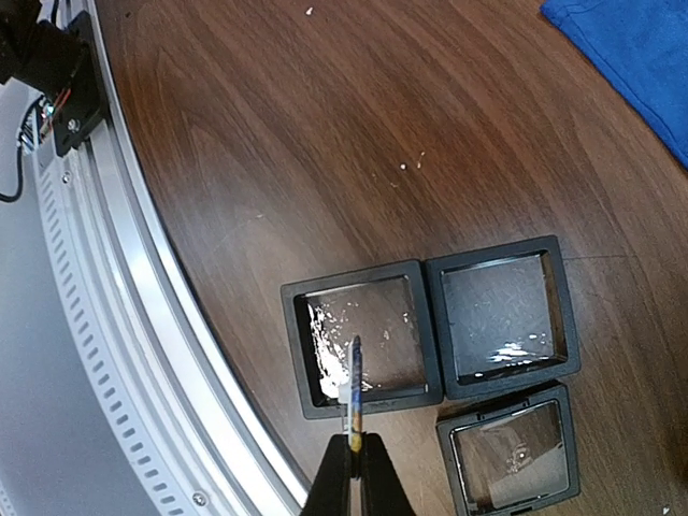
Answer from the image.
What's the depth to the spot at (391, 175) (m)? about 0.191 metres
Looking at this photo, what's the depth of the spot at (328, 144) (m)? about 0.201 metres
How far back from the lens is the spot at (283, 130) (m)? about 0.208 metres
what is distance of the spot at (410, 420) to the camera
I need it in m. about 0.176 metres
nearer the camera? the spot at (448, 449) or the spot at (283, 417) the spot at (448, 449)
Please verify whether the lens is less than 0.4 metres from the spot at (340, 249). yep
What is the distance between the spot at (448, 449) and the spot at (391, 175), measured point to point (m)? about 0.147 metres
